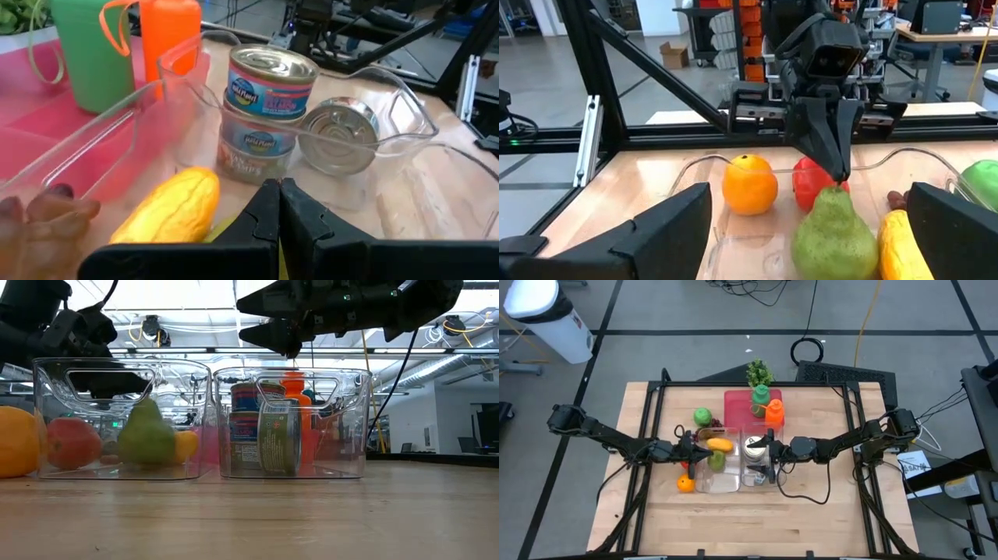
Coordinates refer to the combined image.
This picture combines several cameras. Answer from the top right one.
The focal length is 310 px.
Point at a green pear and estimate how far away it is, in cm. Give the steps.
Pixel: (834, 240)
Edges: (795, 266), (866, 223)
Apparent size = sqrt((866 - 795)^2 + (266 - 223)^2) = 83 px
Actual size: about 7.7 cm
Depth = focal length * actual size / apparent size = 310 * 7.7 / 83 = 28.8 cm
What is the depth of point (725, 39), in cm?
247.3
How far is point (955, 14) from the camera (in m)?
1.850
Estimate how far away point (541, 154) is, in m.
0.553
